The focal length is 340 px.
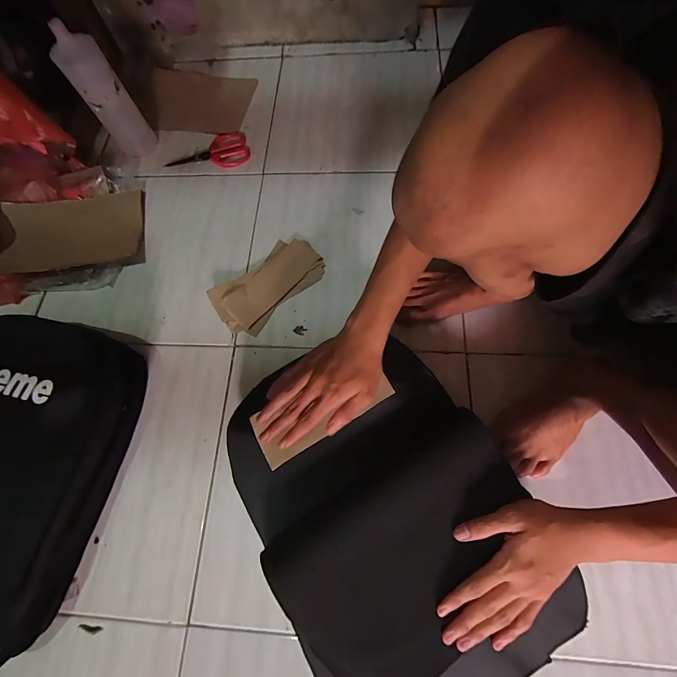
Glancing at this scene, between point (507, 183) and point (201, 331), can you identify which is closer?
point (507, 183)

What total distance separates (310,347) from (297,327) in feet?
0.149

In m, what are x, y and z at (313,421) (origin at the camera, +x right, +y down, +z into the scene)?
(-0.030, 0.100, 0.404)

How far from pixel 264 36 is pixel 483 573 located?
1.248 m

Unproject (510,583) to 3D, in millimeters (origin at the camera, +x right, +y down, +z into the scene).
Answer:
(177, 251, 344)

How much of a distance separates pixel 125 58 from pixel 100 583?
1.303 m

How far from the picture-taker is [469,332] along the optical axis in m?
0.570

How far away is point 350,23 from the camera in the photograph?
84.3cm

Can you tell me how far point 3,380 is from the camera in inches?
17.74

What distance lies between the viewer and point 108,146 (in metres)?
0.815

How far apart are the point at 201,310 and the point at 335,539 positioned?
447 millimetres

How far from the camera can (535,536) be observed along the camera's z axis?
1.136 ft

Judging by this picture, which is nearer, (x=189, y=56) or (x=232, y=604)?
(x=232, y=604)

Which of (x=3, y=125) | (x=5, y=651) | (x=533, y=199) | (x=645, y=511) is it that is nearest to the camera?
(x=533, y=199)

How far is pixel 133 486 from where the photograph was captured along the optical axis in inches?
20.38

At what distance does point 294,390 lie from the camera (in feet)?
1.339

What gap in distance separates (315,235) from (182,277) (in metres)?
0.271

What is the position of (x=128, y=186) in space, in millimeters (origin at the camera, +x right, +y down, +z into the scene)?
(-469, -338, 747)

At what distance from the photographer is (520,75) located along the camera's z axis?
14.9 centimetres

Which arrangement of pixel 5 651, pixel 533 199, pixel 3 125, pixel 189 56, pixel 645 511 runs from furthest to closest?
1. pixel 189 56
2. pixel 3 125
3. pixel 5 651
4. pixel 645 511
5. pixel 533 199

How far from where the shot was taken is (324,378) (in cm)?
40.1

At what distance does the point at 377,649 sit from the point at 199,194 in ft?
2.641

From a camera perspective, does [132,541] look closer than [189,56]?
Yes
